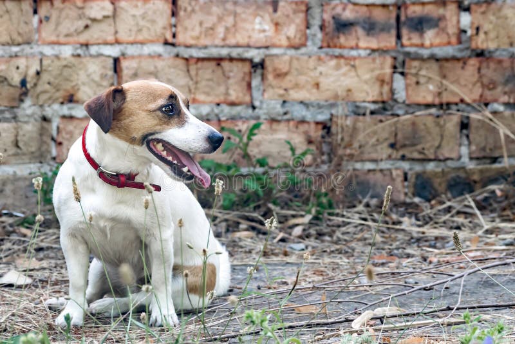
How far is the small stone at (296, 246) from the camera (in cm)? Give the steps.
Endpoints: (288, 246), (305, 246)
Physical size ≈ 7.6 cm
Apparent size = 305 − 288 = 17 px
Focal length ≈ 1260 px
Distance from the camera = focal length × physical size ÷ apparent size = 1260 × 7.6 ÷ 17 = 563.3 cm
